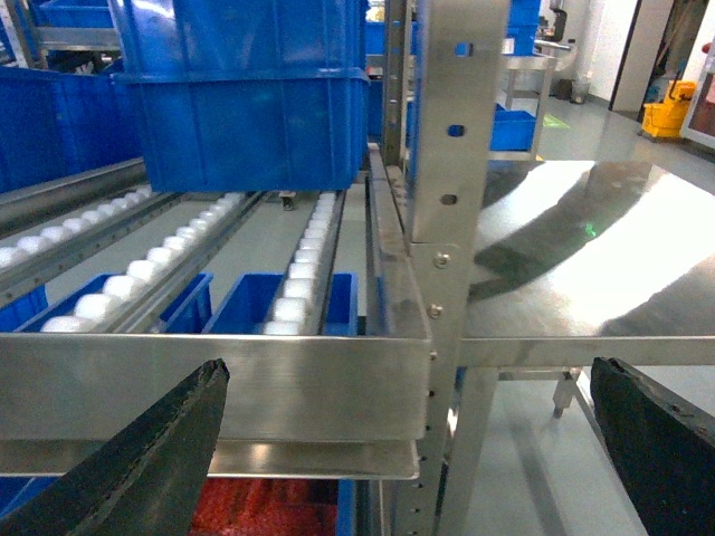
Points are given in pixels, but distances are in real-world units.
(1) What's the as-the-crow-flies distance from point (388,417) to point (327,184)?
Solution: 48.3 cm.
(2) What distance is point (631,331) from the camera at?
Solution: 46.0 cm.
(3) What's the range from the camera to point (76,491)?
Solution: 6.3 cm.
